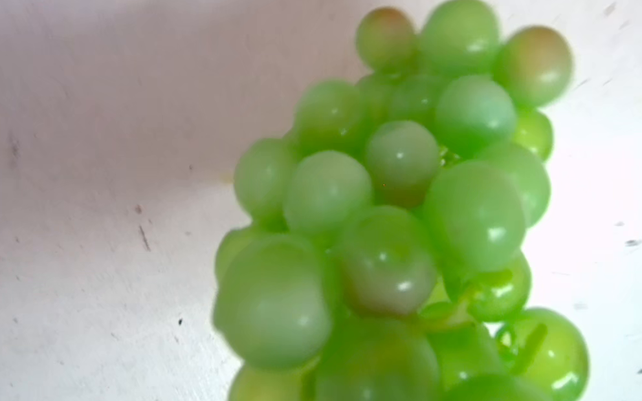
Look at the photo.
Query: Quick one: point (x=590, y=384) or point (x=53, y=195), which is farther out from the camera?
Result: point (x=590, y=384)
Query: Depth-wise, point (x=206, y=60) or point (x=591, y=279): which comes first?
Result: point (x=206, y=60)
Query: how far away is point (x=206, y=60) from point (x=380, y=389)
Give it in centimetres.
Result: 13.7
Query: is point (x=380, y=389) more distant from the lens than point (x=123, y=83)
Result: No.
Query: Between point (x=590, y=384) and point (x=123, y=83), what's the distance? Give it in centimetres.
Result: 24.8
